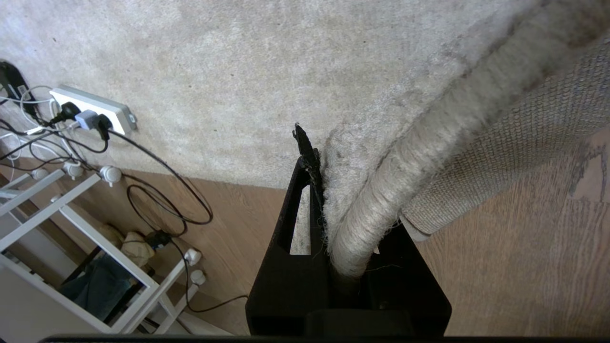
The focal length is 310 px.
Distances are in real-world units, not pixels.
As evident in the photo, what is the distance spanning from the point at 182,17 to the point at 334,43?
0.731ft

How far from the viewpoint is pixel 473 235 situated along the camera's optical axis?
0.45 meters

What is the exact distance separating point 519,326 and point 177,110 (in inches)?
28.29

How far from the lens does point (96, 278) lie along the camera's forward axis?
1153 mm

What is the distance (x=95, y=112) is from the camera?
2.094 feet

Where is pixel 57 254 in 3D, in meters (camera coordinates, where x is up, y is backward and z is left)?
(-0.432, -1.758, 1.421)

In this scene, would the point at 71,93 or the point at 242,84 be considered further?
the point at 71,93

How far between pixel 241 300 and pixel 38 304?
2.061 ft

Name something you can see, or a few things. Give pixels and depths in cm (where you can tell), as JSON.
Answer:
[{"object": "white frame rack", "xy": [81, 238]}, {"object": "white power strip", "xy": [93, 108], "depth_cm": 63.6}]

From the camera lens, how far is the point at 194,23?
418mm

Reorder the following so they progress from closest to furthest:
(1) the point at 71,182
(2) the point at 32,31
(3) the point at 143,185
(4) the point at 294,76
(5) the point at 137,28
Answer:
1. (4) the point at 294,76
2. (5) the point at 137,28
3. (2) the point at 32,31
4. (3) the point at 143,185
5. (1) the point at 71,182

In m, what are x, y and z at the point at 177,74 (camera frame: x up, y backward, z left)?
(0.169, -0.498, 0.207)

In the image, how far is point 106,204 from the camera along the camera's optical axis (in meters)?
1.13

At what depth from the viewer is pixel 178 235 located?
97.6 centimetres

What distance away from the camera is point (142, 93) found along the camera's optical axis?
578 mm

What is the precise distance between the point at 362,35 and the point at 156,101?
41.7cm

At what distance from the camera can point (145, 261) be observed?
124.7 centimetres

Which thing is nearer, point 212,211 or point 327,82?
point 327,82
